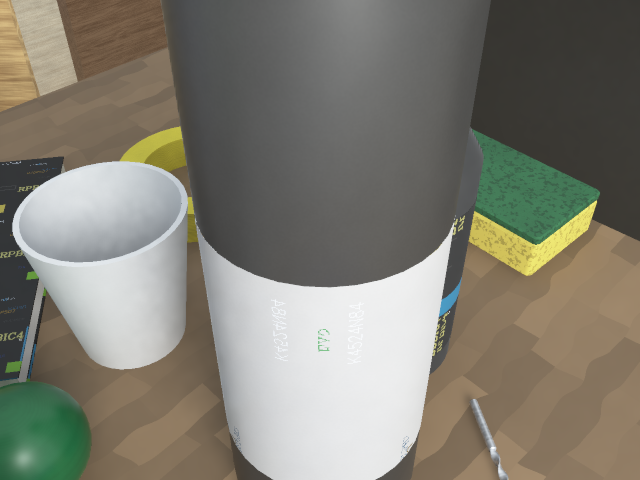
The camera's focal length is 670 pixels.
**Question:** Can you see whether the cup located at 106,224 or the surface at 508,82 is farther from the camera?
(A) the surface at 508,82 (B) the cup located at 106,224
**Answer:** (A) the surface at 508,82

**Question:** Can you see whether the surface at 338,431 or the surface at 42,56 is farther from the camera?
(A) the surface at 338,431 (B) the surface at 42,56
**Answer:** (B) the surface at 42,56

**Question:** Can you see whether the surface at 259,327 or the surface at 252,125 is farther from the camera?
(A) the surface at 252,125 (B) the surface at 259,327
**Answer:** (B) the surface at 259,327

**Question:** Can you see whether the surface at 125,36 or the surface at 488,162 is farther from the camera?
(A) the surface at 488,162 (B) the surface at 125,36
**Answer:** (B) the surface at 125,36

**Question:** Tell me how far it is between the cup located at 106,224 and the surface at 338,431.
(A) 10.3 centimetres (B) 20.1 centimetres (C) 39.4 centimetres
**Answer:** (B) 20.1 centimetres

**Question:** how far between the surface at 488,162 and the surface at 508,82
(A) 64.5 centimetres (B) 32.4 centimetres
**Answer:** (B) 32.4 centimetres

